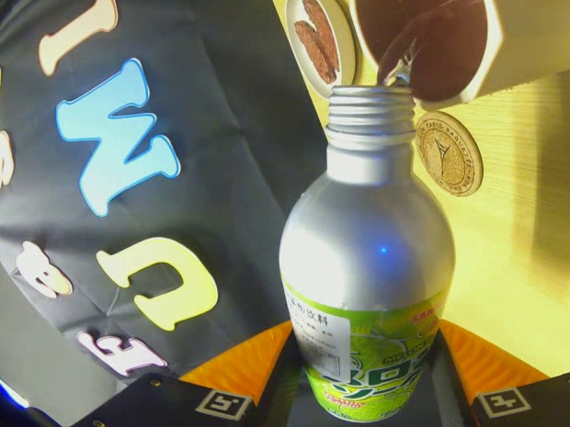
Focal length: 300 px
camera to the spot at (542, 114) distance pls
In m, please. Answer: Roughly 0.144 m.
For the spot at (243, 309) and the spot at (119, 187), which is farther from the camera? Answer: That would be the spot at (243, 309).
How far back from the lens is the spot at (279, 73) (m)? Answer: 0.622 m, roughly.
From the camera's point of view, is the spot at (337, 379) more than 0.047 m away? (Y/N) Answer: Y.
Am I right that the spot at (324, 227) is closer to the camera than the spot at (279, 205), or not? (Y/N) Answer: Y.
